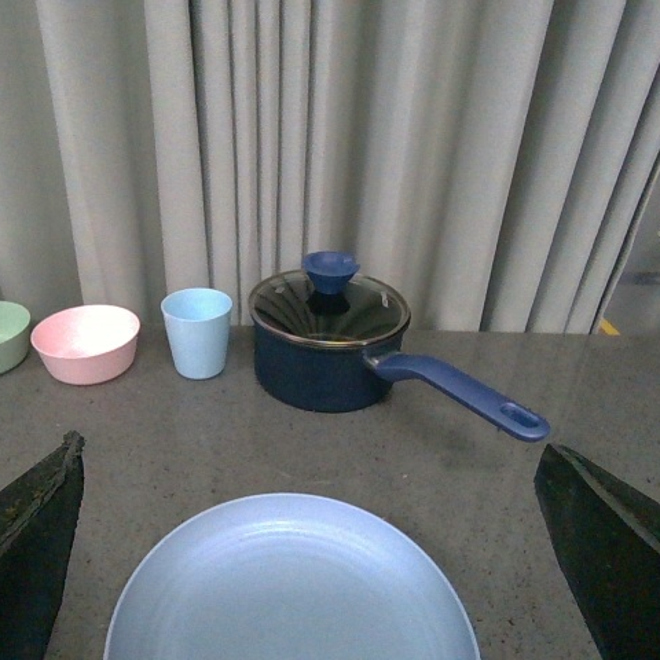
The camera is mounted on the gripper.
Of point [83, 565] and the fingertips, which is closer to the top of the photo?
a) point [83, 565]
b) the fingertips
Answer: b)
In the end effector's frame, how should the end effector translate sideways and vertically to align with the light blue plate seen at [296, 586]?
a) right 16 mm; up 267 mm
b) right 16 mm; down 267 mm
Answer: b)
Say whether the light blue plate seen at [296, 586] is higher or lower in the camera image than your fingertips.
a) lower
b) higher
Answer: a)
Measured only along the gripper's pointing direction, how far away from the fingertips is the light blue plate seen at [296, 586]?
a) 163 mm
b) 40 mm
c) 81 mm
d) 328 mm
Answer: a)
